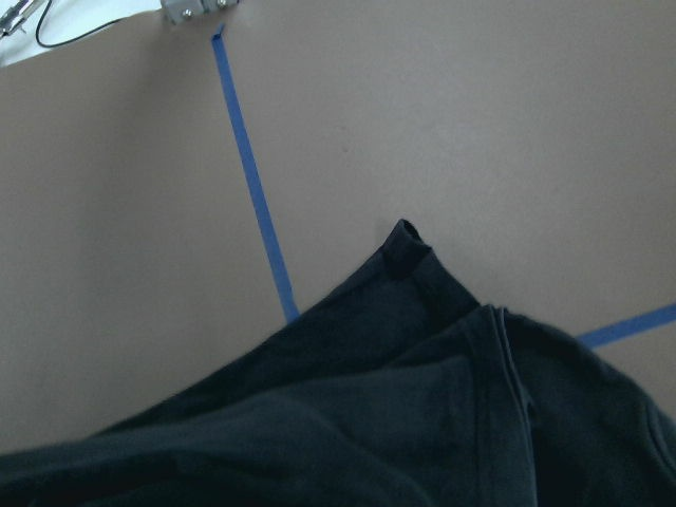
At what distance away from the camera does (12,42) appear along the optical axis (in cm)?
62.2

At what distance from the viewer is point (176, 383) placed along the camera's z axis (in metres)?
0.32

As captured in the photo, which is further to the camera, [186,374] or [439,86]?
[439,86]

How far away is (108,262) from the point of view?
1.182ft

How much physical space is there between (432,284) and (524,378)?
0.07 meters

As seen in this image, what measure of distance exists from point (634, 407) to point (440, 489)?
0.370 feet

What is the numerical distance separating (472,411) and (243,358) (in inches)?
5.63

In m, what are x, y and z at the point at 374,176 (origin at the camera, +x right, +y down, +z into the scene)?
(0.026, -0.055, 0.359)

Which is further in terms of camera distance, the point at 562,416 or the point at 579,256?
the point at 579,256

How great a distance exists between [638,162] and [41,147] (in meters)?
0.47

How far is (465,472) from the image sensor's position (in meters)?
0.26

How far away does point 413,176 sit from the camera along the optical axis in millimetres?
354

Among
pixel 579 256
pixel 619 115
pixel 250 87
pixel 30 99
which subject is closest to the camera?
pixel 579 256

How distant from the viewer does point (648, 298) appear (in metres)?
0.30

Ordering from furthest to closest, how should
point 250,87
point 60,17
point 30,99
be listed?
point 60,17, point 30,99, point 250,87

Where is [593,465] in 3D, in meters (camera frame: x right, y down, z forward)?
(0.133, 0.112, 0.255)

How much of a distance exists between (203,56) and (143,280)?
208mm

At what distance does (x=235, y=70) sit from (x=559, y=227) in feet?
0.95

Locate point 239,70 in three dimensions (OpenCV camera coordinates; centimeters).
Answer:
(-8.5, -15.5, 41.7)

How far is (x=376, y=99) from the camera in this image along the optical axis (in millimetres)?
386

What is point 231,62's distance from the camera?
0.42 metres

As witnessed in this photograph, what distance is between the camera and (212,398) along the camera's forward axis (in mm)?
305

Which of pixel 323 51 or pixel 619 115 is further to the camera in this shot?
pixel 323 51
